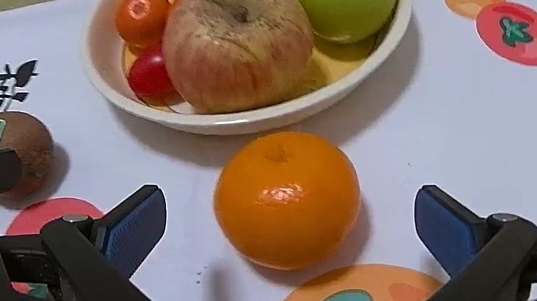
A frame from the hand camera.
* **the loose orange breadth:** 0.056 m
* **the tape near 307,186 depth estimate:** Tape not visible
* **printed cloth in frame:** Yep
